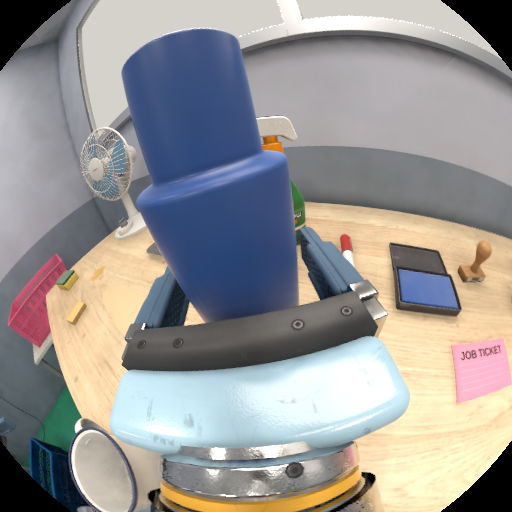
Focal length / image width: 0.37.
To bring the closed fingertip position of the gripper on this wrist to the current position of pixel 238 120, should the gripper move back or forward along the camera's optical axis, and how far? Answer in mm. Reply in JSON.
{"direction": "back", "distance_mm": 97}

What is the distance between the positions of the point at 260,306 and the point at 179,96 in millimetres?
95

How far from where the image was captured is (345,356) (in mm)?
44

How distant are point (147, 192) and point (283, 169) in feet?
0.186

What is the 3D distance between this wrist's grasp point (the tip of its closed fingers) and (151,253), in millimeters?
331

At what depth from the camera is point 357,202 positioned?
1.384 ft

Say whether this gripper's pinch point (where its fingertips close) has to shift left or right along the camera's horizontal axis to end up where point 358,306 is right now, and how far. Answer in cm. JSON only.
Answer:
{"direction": "right", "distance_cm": 4.7}

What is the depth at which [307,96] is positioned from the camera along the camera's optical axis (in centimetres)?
30.8

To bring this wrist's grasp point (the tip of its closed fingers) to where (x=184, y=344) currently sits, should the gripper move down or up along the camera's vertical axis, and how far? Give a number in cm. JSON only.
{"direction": "down", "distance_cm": 3.2}

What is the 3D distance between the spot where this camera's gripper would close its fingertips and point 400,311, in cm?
21.5

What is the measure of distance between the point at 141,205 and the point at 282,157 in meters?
0.060

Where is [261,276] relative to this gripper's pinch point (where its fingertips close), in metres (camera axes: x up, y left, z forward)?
(-0.009, -0.013, -0.072)

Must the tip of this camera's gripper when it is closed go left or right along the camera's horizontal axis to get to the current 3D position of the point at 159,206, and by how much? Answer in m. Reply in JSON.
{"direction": "left", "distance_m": 0.022}

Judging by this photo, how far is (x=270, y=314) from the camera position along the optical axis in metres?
0.065

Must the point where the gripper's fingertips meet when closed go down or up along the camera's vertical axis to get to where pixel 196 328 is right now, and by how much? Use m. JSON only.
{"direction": "down", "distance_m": 0.027}

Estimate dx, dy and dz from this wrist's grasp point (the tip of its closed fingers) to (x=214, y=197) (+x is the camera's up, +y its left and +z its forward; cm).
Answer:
(1.8, 0.2, -9.7)

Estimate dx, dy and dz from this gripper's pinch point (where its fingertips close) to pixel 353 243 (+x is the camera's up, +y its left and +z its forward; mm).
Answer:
(23, -189, 162)

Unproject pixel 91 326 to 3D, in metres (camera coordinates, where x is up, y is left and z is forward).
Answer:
(-0.141, 0.328, 0.260)

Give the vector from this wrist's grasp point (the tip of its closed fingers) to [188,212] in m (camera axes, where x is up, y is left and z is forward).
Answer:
(0.014, 0.011, -0.095)

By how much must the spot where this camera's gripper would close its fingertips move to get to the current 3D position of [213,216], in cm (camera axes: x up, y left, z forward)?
(1.3, 0.3, -9.3)
